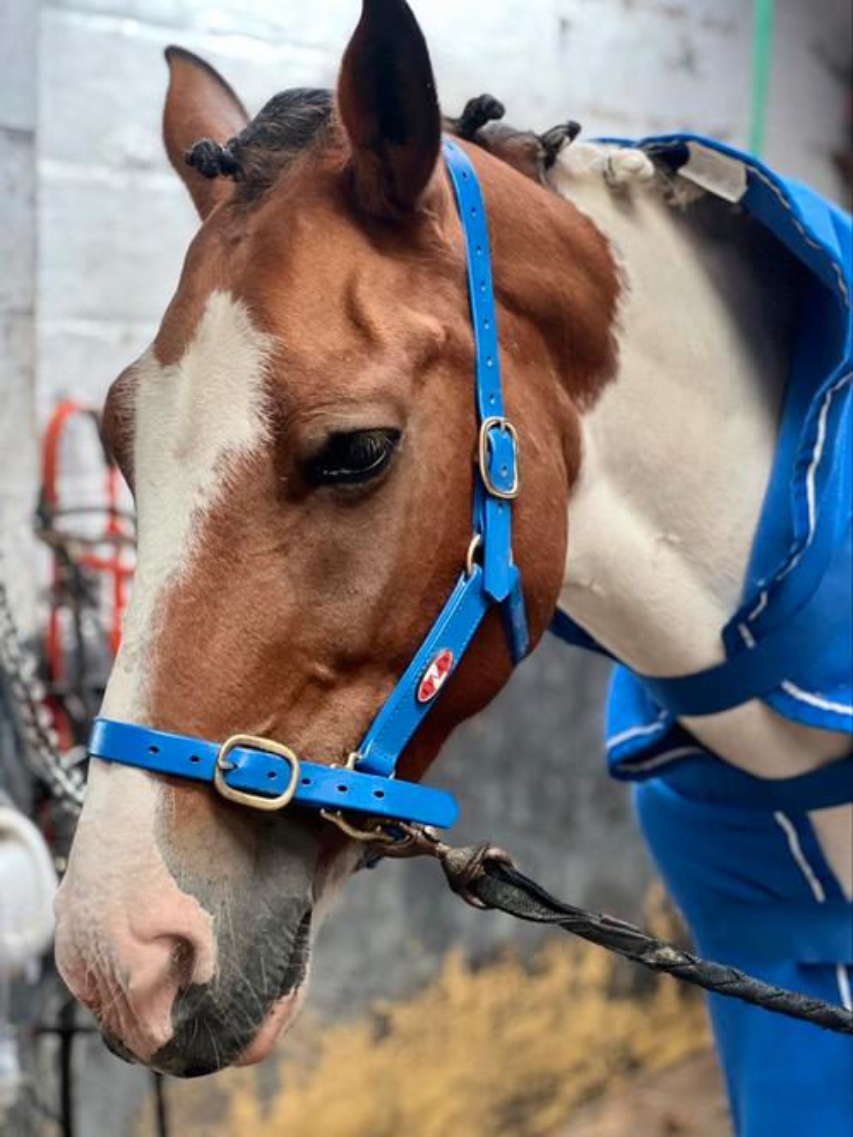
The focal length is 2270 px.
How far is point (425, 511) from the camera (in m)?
1.47
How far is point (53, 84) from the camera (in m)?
2.21
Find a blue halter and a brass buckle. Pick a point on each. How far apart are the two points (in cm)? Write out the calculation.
Blue halter: at (439, 648), depth ≈ 147.7 cm
Brass buckle: at (256, 797), depth ≈ 140.5 cm
Difference in the image plane ≈ 14.5 cm
Depth difference = 147.7 - 140.5 = 7.2 cm
Straight-line distance = sqrt(difference in the image plane^2 + depth difference^2) = sqrt(14.5^2 + 7.2^2) = 16.2 cm
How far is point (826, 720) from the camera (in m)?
1.63
